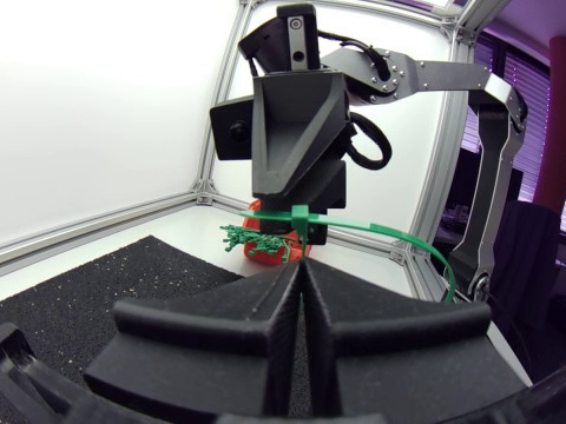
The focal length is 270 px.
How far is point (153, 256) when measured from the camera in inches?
18.45

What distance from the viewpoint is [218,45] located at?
0.73 metres

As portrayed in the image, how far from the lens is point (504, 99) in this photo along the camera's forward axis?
27.0 centimetres

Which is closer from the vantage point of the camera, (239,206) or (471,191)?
(239,206)

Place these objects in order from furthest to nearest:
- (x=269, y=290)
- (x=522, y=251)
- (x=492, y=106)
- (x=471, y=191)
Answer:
(x=471, y=191)
(x=522, y=251)
(x=492, y=106)
(x=269, y=290)

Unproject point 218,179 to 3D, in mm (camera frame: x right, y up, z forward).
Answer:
(-223, 110, 903)

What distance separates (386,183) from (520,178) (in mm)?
1528

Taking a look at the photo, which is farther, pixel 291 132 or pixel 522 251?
pixel 522 251

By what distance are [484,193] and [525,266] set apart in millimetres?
810

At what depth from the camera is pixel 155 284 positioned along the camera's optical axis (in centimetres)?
39.0

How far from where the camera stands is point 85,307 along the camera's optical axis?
0.28m

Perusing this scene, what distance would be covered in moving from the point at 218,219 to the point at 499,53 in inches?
113.39

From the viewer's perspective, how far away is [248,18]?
742 millimetres

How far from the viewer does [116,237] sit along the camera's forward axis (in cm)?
51.5

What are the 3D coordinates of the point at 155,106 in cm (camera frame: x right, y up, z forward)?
(-33.3, 26.2, 59.2)

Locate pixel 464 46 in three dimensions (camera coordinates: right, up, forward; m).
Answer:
(0.542, 0.493, 0.552)

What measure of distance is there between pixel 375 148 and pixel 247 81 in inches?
18.45

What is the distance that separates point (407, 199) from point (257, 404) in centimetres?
82.0

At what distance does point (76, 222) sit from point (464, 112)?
103.1 cm

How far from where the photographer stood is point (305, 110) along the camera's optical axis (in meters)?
0.13

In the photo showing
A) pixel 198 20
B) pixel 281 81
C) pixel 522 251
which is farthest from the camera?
pixel 522 251

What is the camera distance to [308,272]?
0.09 m

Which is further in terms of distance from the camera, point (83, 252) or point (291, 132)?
point (83, 252)
